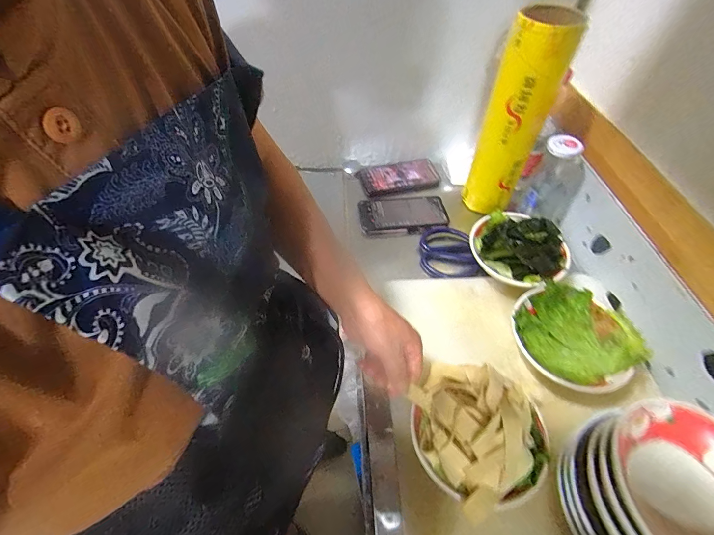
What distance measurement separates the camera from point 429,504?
385mm

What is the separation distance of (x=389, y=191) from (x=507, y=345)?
367 millimetres

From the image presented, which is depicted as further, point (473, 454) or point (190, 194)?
point (473, 454)

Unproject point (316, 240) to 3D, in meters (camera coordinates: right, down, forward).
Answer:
(-0.044, -0.030, 0.388)

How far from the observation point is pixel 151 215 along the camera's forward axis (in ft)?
0.575

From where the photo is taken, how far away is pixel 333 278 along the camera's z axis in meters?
0.384

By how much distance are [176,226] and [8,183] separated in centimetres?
7.0

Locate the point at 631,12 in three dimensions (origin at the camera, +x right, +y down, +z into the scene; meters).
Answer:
(0.421, -0.392, 0.538)

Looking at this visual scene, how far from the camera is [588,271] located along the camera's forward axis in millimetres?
574

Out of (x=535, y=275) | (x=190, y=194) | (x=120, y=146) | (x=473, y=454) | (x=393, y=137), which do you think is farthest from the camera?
(x=393, y=137)

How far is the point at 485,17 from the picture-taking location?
538 mm

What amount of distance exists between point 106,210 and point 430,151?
0.675 metres

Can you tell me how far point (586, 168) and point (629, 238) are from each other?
0.469ft

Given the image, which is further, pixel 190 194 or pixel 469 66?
pixel 469 66

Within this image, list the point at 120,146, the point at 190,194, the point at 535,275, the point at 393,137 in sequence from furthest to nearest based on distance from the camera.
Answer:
the point at 393,137
the point at 535,275
the point at 190,194
the point at 120,146

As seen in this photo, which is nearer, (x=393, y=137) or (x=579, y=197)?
(x=579, y=197)

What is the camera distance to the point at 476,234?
0.565 meters

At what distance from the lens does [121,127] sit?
0.160m

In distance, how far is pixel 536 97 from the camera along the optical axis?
502 mm

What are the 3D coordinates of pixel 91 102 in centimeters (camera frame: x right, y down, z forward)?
(-11.2, -7.0, 14.8)

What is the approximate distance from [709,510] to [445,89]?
0.639 metres

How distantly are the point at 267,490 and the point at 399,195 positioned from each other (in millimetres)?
531

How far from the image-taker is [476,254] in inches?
20.87
